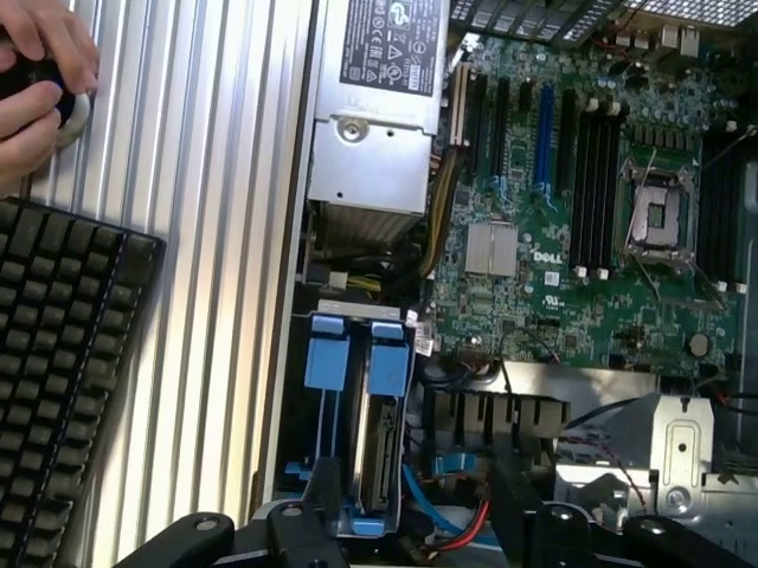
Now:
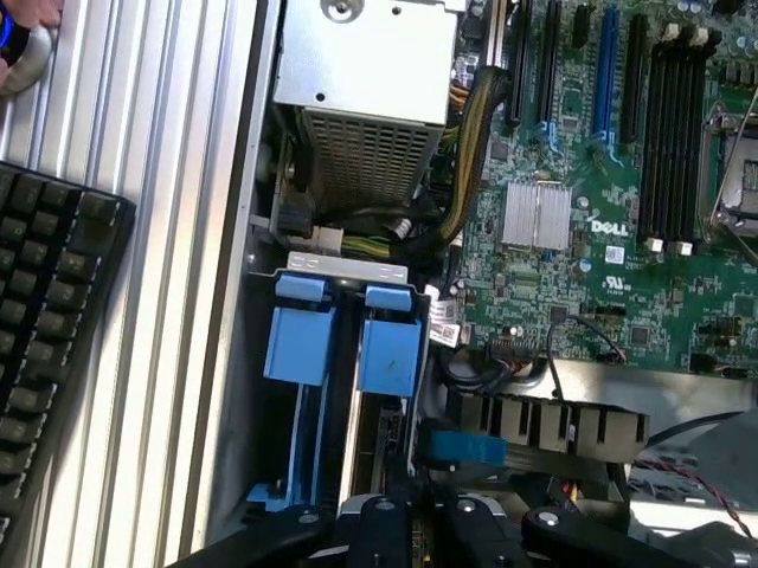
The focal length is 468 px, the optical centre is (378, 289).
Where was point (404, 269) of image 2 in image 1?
[397, 309]
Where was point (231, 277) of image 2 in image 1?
[284, 320]
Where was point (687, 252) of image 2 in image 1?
[605, 277]
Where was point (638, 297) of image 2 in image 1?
[570, 311]
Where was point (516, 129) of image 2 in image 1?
[475, 179]
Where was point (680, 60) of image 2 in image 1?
[601, 124]
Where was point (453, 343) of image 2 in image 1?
[428, 353]
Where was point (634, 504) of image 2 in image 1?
[559, 467]
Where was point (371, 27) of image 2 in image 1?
[373, 146]
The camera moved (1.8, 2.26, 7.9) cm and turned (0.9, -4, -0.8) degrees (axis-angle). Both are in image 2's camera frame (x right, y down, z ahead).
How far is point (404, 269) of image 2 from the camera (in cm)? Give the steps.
Same point in image 1: (397, 309)
Lens distortion: small
Corrected for the turn = (397, 309) rotated by (-0.9, 4, 0.8) degrees = (430, 317)
Disparity in y = 317 − 269 = 48 px
Pixels from centre = 317 − 289 = 28 px
Depth = (focal length × move down − pixels from centre × move ahead) / disparity = (468 × 2.26 − 28 × 7.9) / 48 = (1057.68 − 221.2) / 48 = 836.48 / 48 = 17.4 cm
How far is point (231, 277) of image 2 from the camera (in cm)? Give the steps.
Same point in image 1: (284, 320)
Lens distortion: small
Corrected for the turn = (284, 320) rotated by (-0.9, 4, 0.8) degrees = (317, 326)
Disparity in x = 317 − 231 = 86 px
Pixels from centre = 317 − 378 = -61 px
Depth = (focal length × move right − pixels from centre × move ahead) / disparity = (468 × 1.8 − (-61) × 7.9) / 86 = (842.4 − (-481.9)) / 86 = 1324.3 / 86 = 15.4 cm
